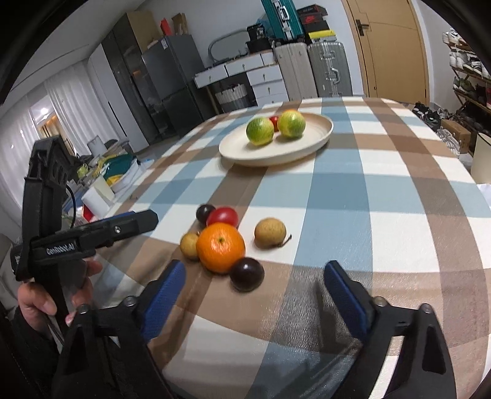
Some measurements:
Suppose the image is mirrored top-to-bottom; is the red tomato at column 222, row 215 then positioned lower in it than the green fruit at column 260, row 130? Format: JSON -> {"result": "no"}
Scanning upward from the bottom edge of the image, which of the green fruit at column 260, row 130 or the red tomato at column 222, row 215 do you hit first? Format: JSON -> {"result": "the red tomato"}
